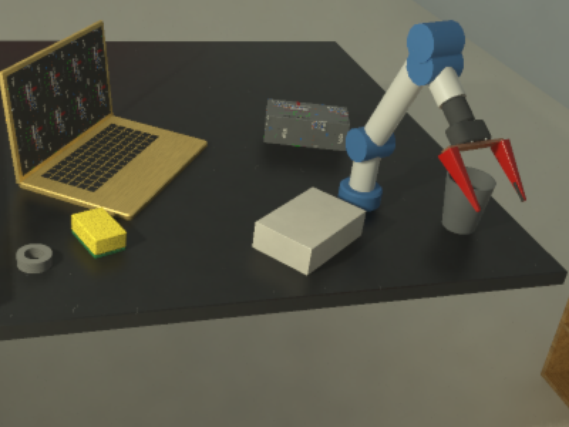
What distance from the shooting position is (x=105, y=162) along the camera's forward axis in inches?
61.36

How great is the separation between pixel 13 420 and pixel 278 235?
1.188 m

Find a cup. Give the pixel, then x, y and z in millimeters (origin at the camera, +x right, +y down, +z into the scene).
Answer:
(460,208), at (315, -9, 1489)

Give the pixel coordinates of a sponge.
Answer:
(98, 232)

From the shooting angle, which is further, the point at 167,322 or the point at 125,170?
the point at 125,170

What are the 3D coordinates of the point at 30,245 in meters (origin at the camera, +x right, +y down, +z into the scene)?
(-0.402, 0.051, 1.288)

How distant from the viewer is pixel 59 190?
1454 mm

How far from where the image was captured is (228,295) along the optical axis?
127.5cm

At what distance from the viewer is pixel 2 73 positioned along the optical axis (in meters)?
1.359

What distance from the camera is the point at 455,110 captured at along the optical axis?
1298 mm

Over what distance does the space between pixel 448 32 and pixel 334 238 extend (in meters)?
0.380

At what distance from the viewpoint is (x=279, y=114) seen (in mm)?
1722

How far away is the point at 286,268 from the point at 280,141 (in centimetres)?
45.4

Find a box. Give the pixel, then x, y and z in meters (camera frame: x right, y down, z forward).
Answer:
(309,229), at (0.041, 0.027, 1.370)

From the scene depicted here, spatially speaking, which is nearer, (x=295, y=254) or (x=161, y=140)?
(x=295, y=254)

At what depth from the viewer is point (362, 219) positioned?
1448 mm

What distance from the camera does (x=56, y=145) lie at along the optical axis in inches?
60.97

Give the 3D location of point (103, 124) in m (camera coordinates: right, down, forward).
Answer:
(-0.378, -0.185, 1.696)

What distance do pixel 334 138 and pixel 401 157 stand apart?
151 mm
